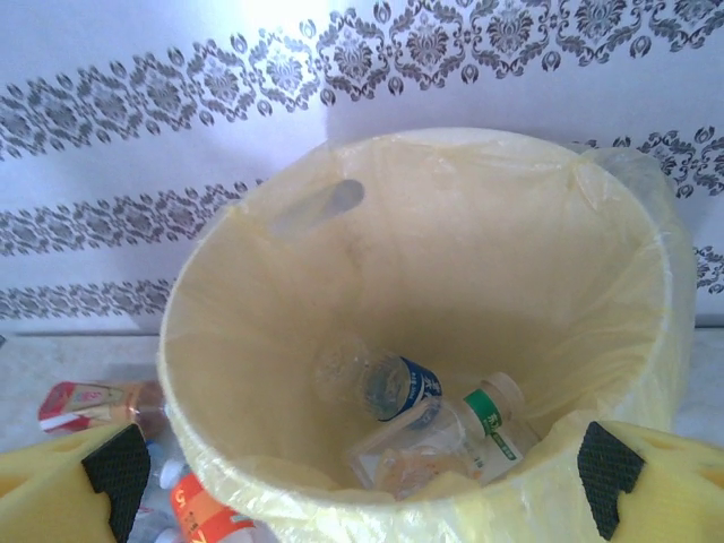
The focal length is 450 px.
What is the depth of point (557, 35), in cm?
31.9
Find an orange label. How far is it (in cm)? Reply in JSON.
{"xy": [207, 520], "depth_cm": 40.2}
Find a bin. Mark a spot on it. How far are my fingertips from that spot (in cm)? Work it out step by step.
Where the fingertips would meet: pixel (365, 444), depth ≈ 9.3 cm
Bin: pixel (489, 251), depth ≈ 36.3 cm
Ahead = object depth − fingertip depth = 36.3 − 9.3 = 27.0 cm
Right of the fingertips ≈ 10.3 cm
Down from the fingertips ≈ -5.5 cm
Straight-line distance = √(ahead² + right² + down²) = √(27.0² + 10.3² + (-5.5)²) = 29.4 cm
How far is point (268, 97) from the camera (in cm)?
38.7
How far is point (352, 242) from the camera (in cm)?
37.8
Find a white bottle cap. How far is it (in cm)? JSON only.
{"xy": [172, 474], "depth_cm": 47.7}
